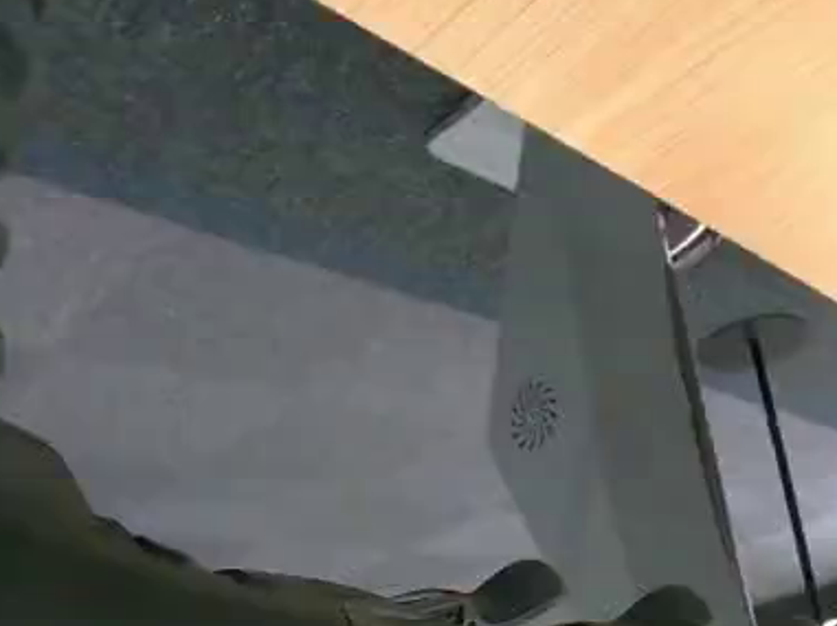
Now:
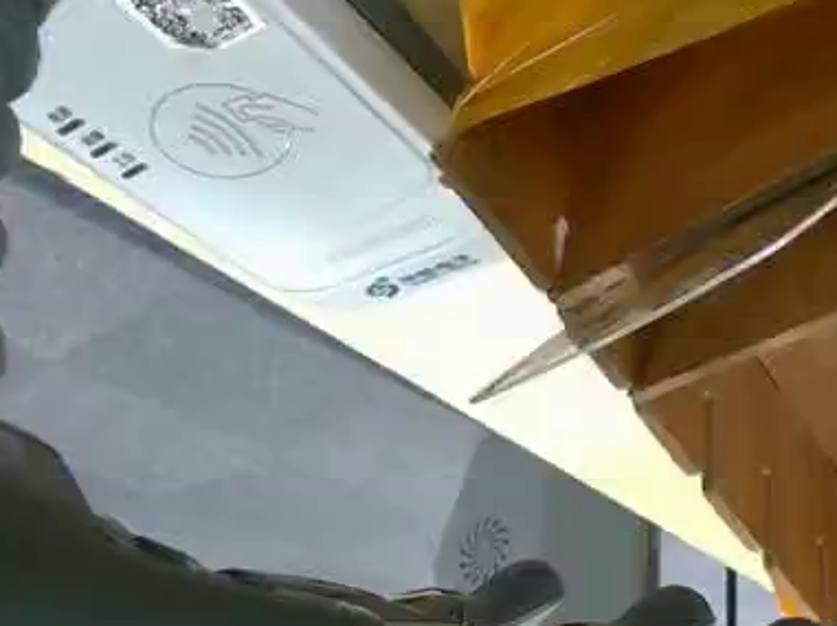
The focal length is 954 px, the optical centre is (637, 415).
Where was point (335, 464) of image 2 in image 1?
[360, 390]
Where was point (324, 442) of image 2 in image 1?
[344, 370]
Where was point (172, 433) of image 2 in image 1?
[193, 394]
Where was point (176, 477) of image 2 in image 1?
[208, 439]
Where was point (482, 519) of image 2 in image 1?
[527, 384]
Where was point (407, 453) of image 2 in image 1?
[428, 363]
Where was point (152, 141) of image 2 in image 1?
out of view
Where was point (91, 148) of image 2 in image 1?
out of view
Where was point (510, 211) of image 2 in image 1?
out of view
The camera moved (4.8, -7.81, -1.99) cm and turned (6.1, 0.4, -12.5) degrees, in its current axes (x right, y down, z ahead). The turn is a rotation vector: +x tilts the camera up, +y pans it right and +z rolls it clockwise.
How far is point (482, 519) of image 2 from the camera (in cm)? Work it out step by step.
Same point in image 1: (527, 384)
Lens distortion: small
Without the rotation = (527, 384) rotated by (-6.1, -0.4, 12.5) degrees = (518, 461)
Disparity in y = 461 - 519 = -58 px
Pixels from centre = 461 - 415 = 46 px
Depth = (focal length · move down - pixels from centre · move ahead) / disparity = (954 · (-7.81) - 46 · (-1.99)) / (-58) = (-7450.74 - (-91.54)) / (-58) = -7359.2 / (-58) = 126.9 cm
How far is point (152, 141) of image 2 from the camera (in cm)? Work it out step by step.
Same point in image 1: out of view, so can't triangulate
Depth ≈ 21.5 cm
